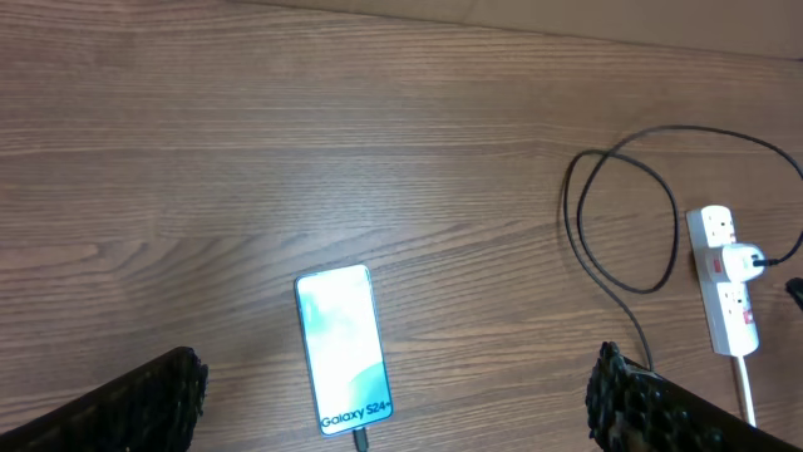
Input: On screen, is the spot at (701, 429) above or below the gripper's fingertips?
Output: below
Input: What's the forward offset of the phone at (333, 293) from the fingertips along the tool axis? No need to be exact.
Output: 27 cm
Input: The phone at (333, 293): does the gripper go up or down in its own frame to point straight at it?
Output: down
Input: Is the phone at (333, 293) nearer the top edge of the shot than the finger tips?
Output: yes
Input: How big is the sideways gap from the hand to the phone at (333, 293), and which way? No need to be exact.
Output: left 7 cm
